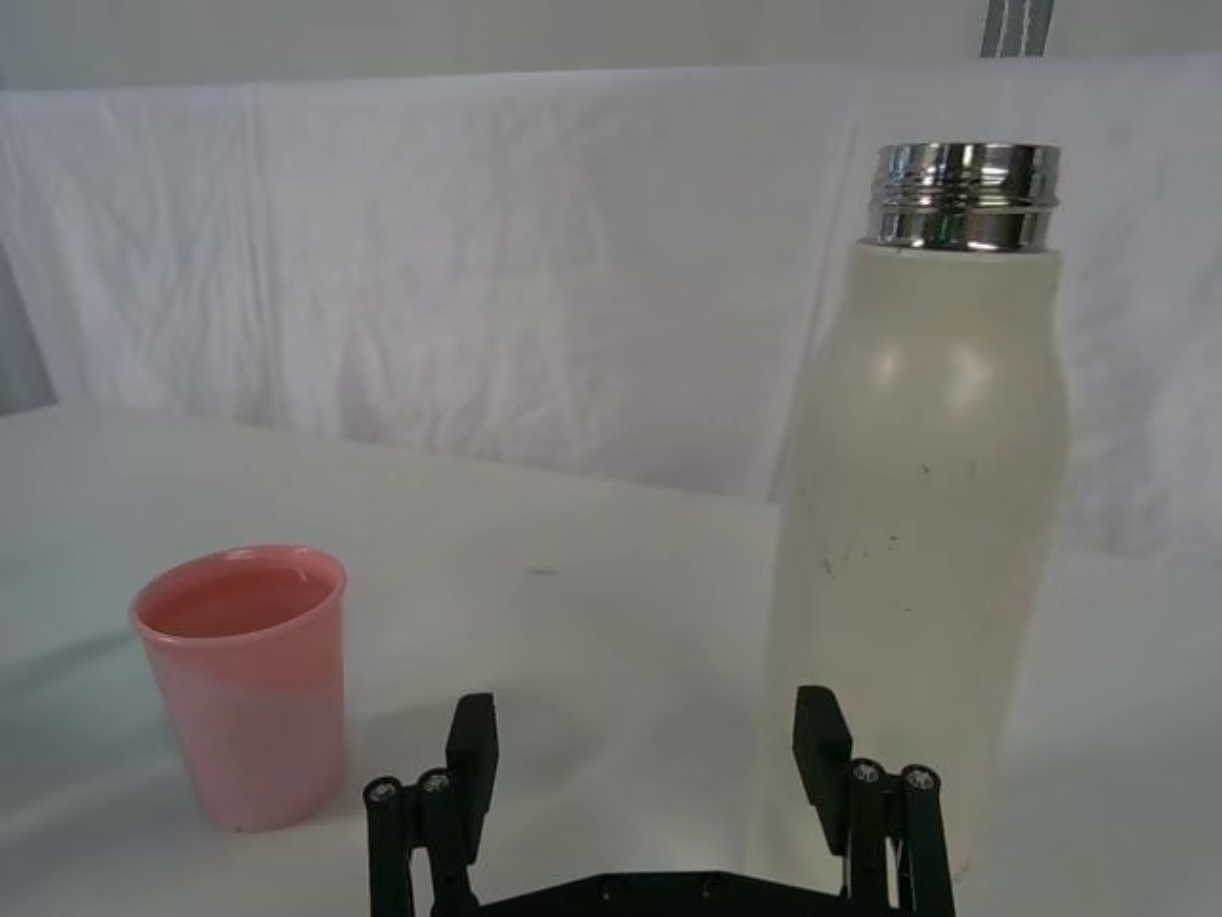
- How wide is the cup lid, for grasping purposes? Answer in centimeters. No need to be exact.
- 2 cm
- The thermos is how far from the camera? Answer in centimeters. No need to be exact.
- 17 cm
